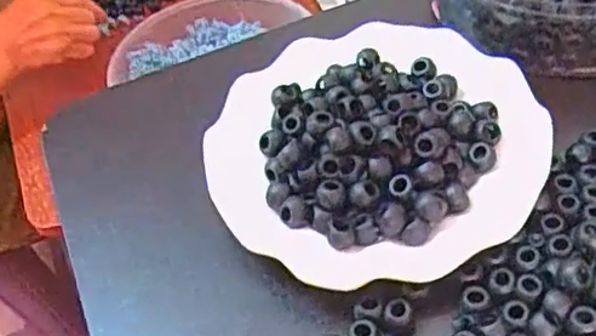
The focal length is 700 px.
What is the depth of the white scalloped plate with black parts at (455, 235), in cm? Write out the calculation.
Opposite edges: (201, 146), (554, 146)
True size ≈ 19.8 cm
Size in the image = 554 − 201 = 353 px
Distance = focal length × true size ÷ size in the image = 700 × 19.8 ÷ 353 = 39.3 cm
